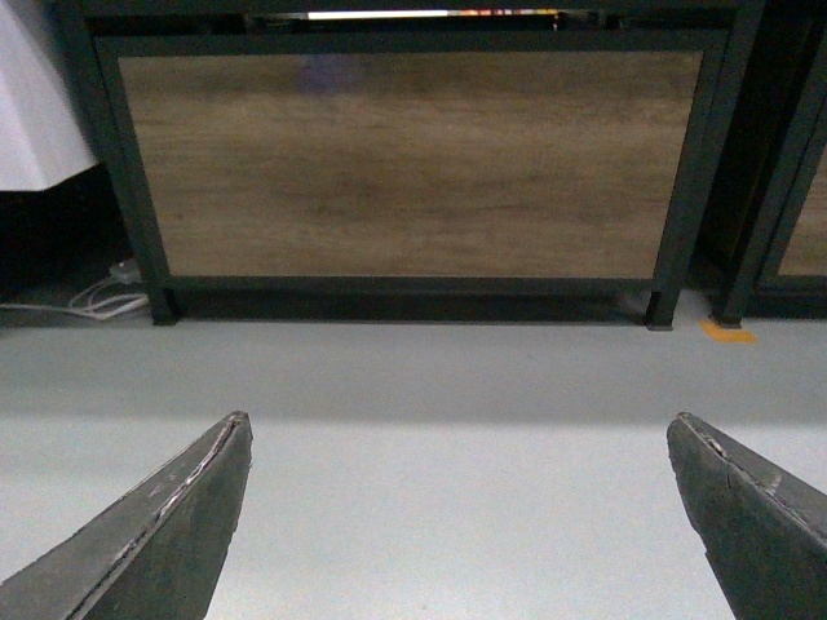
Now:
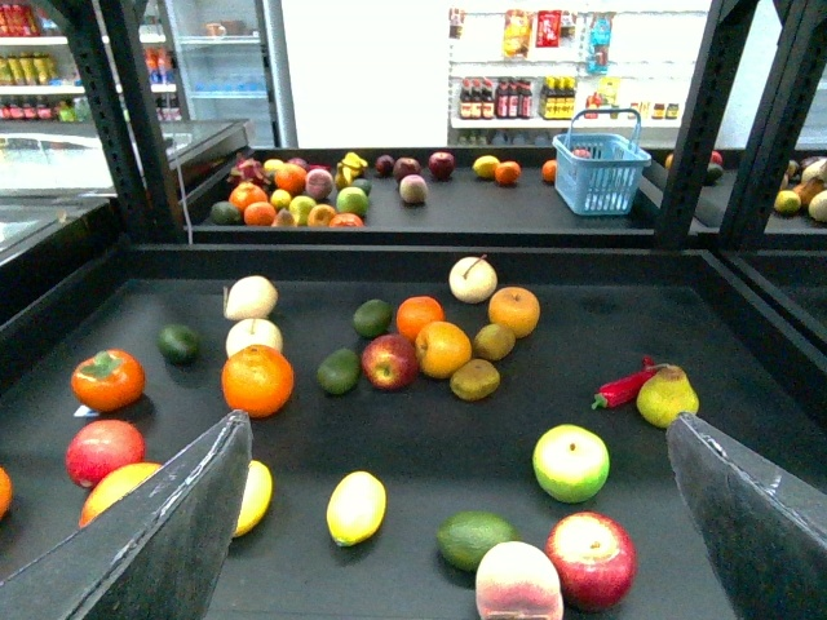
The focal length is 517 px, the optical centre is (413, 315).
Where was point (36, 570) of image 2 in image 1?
on the gripper
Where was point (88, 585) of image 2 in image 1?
on the gripper
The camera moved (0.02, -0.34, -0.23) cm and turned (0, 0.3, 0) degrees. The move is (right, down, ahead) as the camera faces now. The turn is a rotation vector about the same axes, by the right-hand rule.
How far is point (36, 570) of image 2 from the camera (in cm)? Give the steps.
Match in image 1: it moves with the camera, so can't triangulate
Estimated depth ≈ 6.2 cm
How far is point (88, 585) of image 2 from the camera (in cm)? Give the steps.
Match in image 1: it moves with the camera, so can't triangulate
Estimated depth ≈ 5.9 cm
